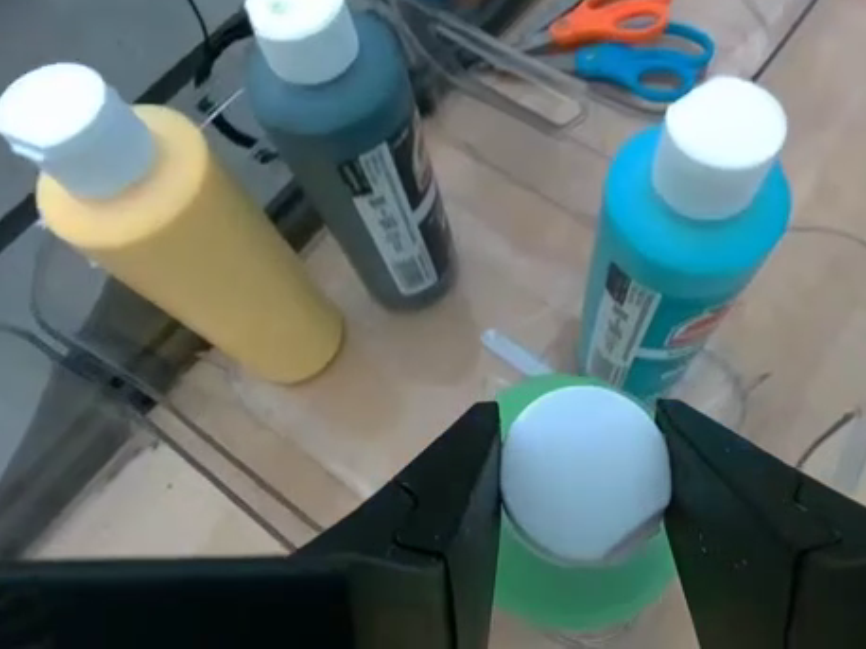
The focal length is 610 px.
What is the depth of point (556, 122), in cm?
34.6
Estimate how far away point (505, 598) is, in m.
0.12
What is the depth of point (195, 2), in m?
1.73
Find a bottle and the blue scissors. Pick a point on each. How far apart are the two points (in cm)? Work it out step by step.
Bottle: pixel (142, 203), depth ≈ 16.7 cm
Blue scissors: pixel (658, 70), depth ≈ 34.8 cm
Difference across the image ≈ 21.3 cm
Depth difference = 34.8 - 16.7 = 18.1 cm
Distance = sqrt(difference across the image^2 + depth difference^2) = sqrt(21.3^2 + 18.1^2) = 28.0 cm
